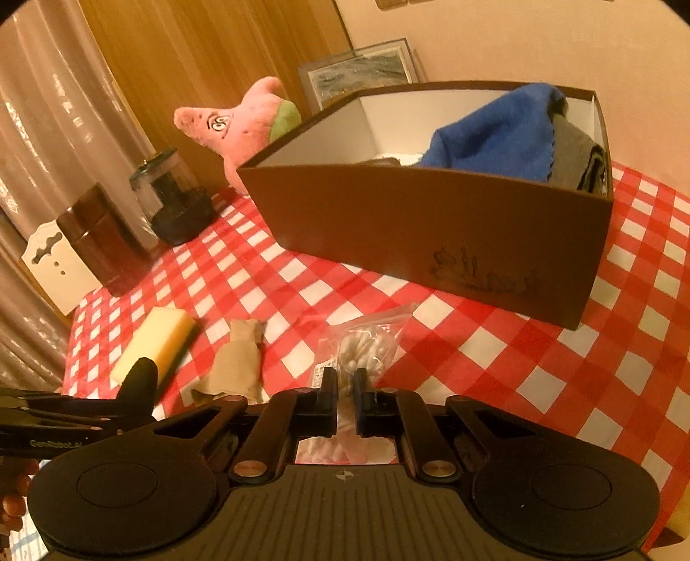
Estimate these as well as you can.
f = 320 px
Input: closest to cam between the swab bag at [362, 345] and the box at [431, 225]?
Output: the swab bag
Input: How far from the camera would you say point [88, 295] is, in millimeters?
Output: 545 millimeters
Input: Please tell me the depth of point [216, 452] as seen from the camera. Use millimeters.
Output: 64 millimeters
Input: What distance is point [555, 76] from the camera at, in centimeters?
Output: 29.9 centimeters
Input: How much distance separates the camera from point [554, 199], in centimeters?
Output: 13.9 centimeters
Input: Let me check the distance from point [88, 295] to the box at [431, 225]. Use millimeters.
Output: 708 millimeters
